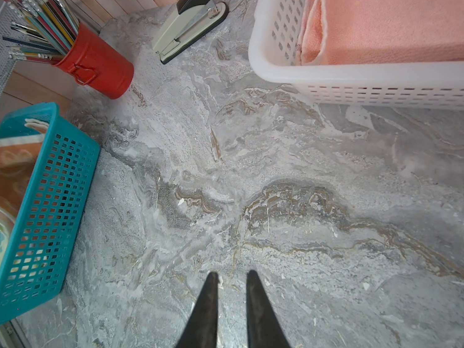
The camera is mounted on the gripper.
To bring the teal basket at [29, 281] to the middle of the view, should the viewport pan right or left?
Left.

Would the right arm have the shorter reach to the salmon-pink towel at [366, 22], if arms stood at the photo's left and right edges?
Yes.

A crop window starts centred on the image; to move it farther from the salmon-pink towel at [366, 22], should it slide right or left?
Left.

